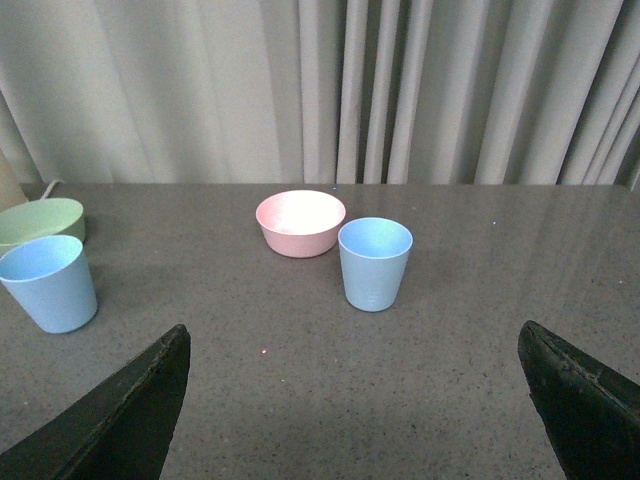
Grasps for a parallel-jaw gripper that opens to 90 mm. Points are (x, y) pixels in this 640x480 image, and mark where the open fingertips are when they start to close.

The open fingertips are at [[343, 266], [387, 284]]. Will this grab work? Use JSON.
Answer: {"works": false, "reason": "too_narrow"}

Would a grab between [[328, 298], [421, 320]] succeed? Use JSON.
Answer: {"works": false, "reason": "misses"}

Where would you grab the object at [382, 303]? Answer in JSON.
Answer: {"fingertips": [[333, 275], [415, 276]]}

